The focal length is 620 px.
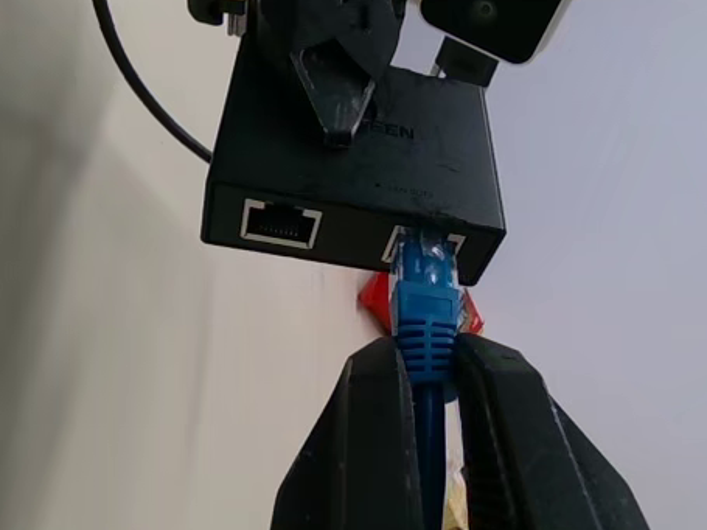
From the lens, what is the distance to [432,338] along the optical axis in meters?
0.10

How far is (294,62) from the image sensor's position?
11.8cm

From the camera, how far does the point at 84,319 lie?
0.24 m

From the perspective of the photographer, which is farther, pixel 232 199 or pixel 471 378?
pixel 232 199

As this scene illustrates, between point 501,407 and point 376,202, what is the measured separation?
5.7 centimetres

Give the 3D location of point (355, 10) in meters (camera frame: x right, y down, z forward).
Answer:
(0.000, -0.050, 0.123)

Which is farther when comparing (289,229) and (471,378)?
(289,229)

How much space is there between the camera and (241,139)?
4.71 inches

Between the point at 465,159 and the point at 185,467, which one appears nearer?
the point at 465,159

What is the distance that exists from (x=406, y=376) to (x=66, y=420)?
6.58 inches

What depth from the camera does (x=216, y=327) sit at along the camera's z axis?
1.087 ft

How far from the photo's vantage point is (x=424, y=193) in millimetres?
125

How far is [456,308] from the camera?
108 millimetres

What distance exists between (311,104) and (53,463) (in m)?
0.15

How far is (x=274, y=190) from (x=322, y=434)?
0.182 ft

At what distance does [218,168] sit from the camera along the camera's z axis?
0.12 m

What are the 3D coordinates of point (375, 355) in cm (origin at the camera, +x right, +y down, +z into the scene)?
(0.3, 1.3, 8.9)

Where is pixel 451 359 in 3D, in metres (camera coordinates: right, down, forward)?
(0.016, 0.015, 0.097)

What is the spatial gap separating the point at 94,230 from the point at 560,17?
19.4cm

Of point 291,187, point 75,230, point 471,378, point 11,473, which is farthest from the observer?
point 75,230

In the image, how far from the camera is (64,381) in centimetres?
21.5

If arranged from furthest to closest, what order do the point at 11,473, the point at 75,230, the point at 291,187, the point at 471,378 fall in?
1. the point at 75,230
2. the point at 11,473
3. the point at 291,187
4. the point at 471,378
